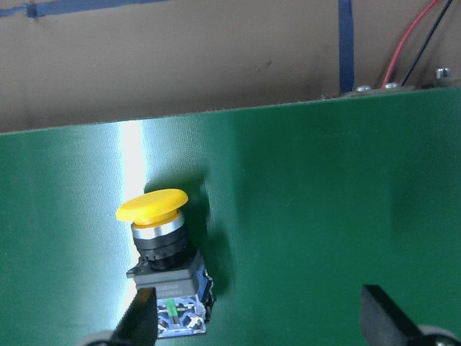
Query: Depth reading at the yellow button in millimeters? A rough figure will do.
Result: 175 millimeters
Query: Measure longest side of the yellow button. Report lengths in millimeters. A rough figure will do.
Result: 38 millimeters
